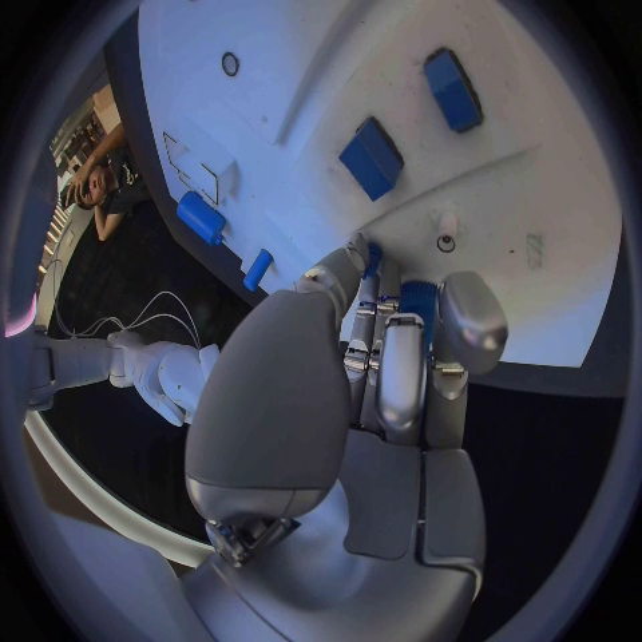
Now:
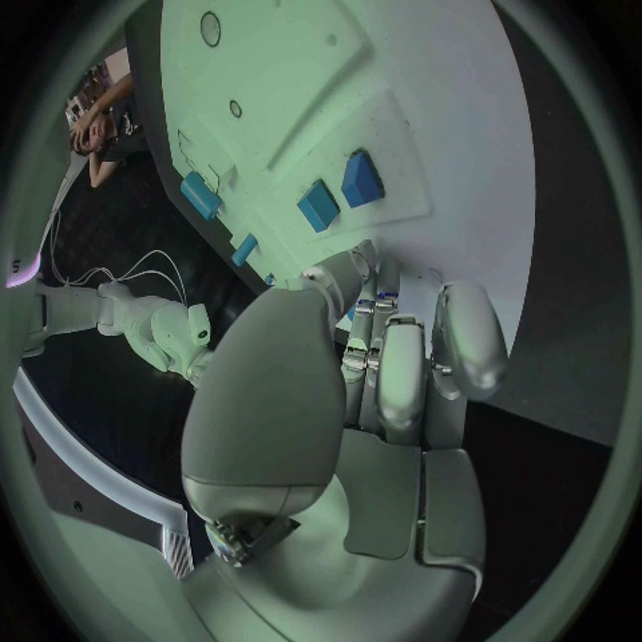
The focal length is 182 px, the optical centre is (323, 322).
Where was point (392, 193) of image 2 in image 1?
[493, 116]
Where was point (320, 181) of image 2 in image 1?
[370, 120]
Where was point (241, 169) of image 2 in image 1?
[244, 161]
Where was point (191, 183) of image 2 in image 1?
[188, 204]
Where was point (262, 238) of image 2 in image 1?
[278, 252]
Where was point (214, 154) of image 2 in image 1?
[208, 150]
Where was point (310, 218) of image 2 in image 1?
[366, 175]
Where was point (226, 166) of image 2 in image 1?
[224, 163]
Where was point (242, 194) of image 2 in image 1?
[248, 200]
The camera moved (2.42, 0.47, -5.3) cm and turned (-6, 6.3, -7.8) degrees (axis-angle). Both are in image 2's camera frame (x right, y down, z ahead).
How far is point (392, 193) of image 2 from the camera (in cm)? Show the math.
Match in image 1: (493, 116)
Lens distortion: too large to triangulate
Estimated depth ≈ 8.2 cm
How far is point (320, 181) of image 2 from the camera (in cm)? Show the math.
Match in image 1: (370, 120)
Lens distortion: too large to triangulate
Estimated depth ≈ 10.1 cm
